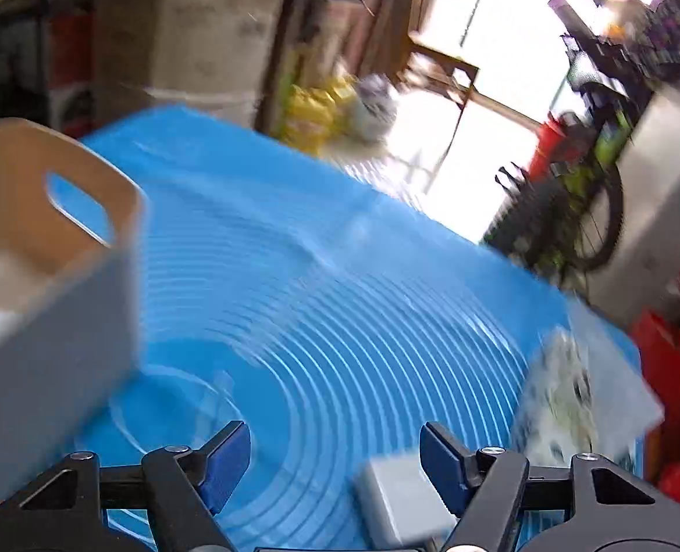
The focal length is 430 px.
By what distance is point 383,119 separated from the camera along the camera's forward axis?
1.65m

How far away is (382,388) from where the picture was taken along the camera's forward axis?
0.30 metres

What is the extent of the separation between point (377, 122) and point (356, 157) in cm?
19.1

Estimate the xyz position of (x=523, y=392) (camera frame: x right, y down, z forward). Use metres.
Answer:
(0.145, 0.089, 0.313)

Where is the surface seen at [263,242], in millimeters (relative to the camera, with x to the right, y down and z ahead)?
(-67, -30, 381)

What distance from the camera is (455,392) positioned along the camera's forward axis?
0.31 meters

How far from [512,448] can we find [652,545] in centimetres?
24.5

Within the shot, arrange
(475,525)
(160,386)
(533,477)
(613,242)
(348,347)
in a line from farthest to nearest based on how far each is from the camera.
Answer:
(613,242) → (348,347) → (160,386) → (533,477) → (475,525)

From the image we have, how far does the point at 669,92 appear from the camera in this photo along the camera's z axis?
1185 millimetres

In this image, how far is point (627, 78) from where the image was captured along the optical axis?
0.92 m

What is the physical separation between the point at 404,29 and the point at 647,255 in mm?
1304

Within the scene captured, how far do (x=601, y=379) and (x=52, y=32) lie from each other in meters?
1.17

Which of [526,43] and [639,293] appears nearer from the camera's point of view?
[639,293]

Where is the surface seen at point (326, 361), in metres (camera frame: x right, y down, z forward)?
(-0.010, 0.060, 0.303)

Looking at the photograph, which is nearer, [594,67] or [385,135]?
[594,67]

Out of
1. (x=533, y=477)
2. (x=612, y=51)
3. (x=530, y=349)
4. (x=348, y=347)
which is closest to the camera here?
(x=533, y=477)

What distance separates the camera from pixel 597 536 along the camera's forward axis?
51mm

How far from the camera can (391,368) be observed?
1.022 feet

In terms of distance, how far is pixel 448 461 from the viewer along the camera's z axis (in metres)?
0.10

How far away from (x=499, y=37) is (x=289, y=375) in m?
3.02

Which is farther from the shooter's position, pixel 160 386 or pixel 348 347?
pixel 348 347

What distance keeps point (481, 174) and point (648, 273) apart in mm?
901

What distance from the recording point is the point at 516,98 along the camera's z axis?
270.0cm
